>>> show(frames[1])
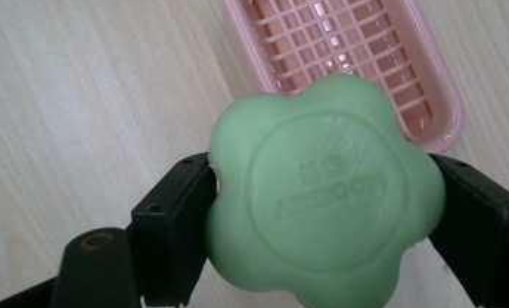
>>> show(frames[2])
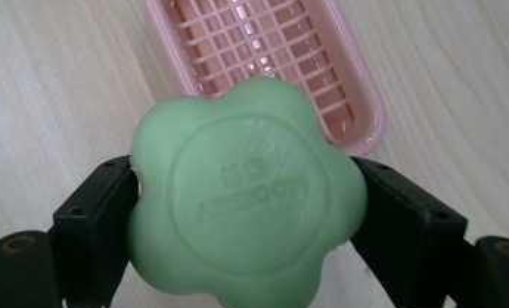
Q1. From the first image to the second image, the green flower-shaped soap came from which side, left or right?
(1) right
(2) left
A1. 1

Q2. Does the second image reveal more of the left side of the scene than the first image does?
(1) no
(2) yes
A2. 1

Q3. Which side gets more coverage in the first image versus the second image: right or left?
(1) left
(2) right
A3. 1

